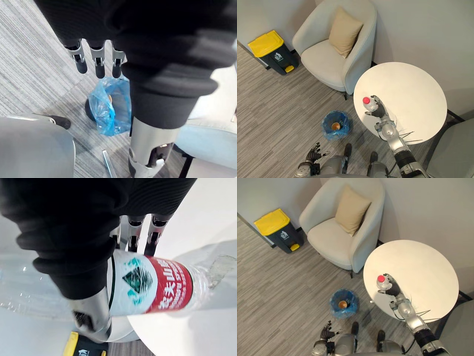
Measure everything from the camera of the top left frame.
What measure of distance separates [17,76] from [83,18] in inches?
22.83

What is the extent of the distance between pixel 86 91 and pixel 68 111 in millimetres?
134

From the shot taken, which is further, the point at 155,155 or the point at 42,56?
the point at 42,56

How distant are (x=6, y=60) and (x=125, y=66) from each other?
0.63m

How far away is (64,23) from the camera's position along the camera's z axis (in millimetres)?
73

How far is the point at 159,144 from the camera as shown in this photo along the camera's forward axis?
0.227ft

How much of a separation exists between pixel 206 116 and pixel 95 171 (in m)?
0.60

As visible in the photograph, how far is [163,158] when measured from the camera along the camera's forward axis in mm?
83

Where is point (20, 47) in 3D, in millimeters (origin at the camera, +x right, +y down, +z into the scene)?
(-436, -194, 485)

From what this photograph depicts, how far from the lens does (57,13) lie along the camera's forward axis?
0.212 feet

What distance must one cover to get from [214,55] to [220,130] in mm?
569

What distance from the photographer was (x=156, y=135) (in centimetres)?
6.6

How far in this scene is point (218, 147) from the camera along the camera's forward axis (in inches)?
22.48

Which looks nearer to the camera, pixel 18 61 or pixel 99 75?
pixel 99 75

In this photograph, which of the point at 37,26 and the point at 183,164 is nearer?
the point at 37,26

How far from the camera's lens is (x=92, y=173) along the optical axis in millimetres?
570

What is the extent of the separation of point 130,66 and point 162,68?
17 millimetres

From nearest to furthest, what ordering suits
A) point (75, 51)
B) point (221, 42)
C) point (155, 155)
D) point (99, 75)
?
point (221, 42)
point (155, 155)
point (75, 51)
point (99, 75)

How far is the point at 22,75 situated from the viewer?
47.9 centimetres

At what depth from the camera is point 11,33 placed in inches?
18.68

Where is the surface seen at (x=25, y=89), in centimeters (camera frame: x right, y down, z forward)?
(-40.8, -1.4, 47.9)

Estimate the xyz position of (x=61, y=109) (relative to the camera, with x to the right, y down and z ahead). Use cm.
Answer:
(-28.6, 8.3, 53.3)

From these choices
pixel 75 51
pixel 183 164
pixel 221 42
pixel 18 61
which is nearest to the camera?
pixel 221 42
